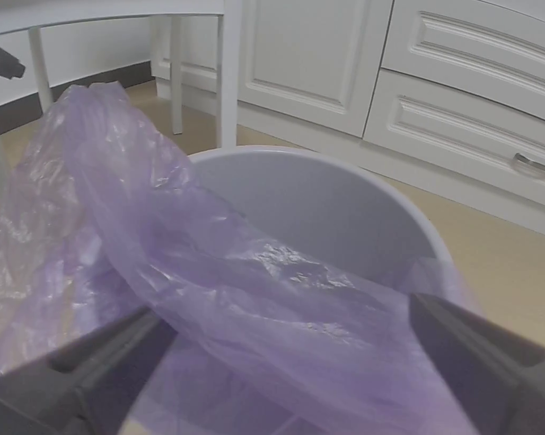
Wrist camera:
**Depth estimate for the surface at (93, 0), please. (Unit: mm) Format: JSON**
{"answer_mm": 204}

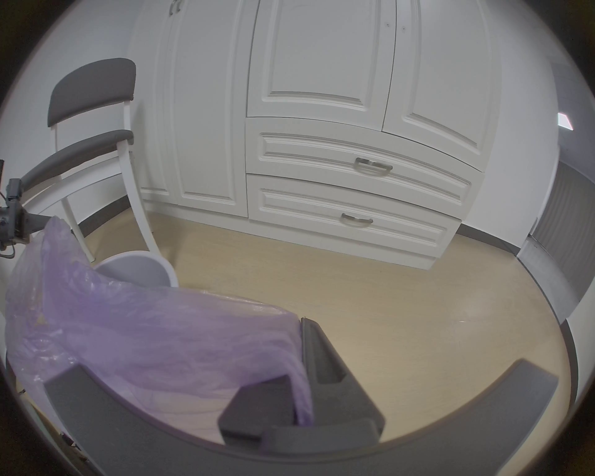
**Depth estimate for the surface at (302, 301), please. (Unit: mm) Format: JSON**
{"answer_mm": 432}

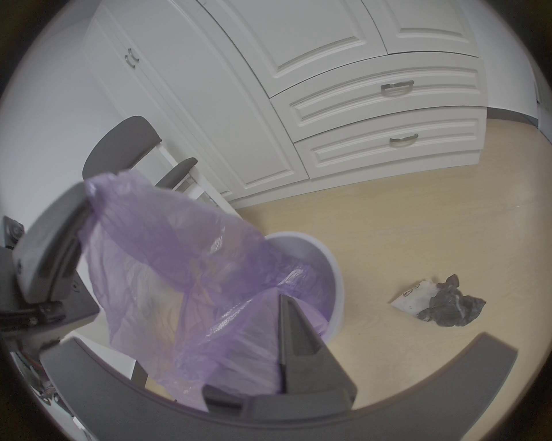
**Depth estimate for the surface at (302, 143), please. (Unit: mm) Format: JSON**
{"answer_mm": 523}

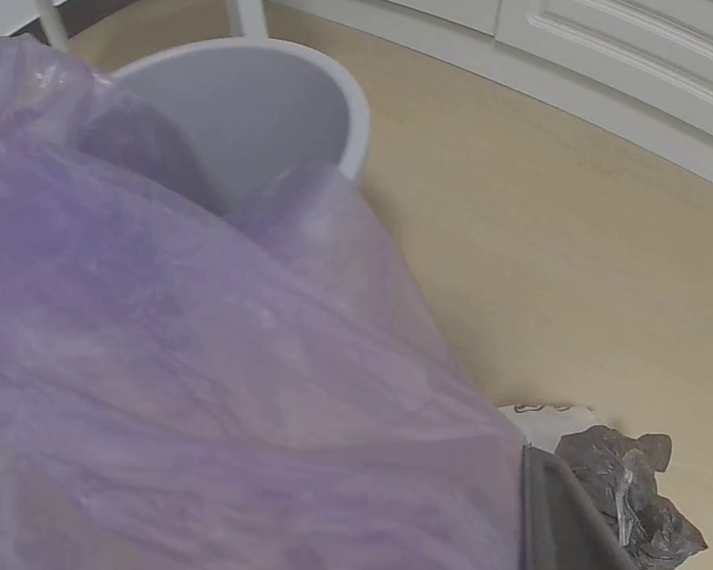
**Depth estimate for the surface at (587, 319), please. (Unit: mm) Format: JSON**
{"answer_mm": 377}

